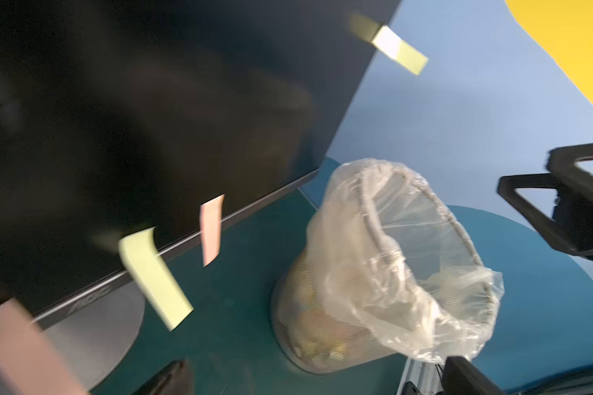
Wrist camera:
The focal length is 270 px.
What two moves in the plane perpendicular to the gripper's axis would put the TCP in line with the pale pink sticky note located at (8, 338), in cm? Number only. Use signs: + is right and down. -15.4, 2.7
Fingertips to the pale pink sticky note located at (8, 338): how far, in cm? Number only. 15.9
